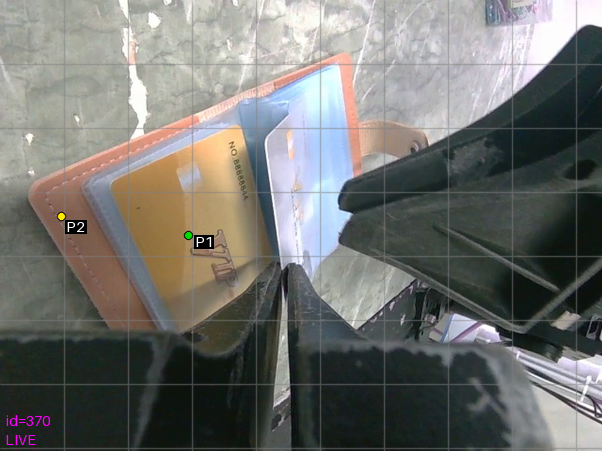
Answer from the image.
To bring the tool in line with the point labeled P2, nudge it left.
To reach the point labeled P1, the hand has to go left.
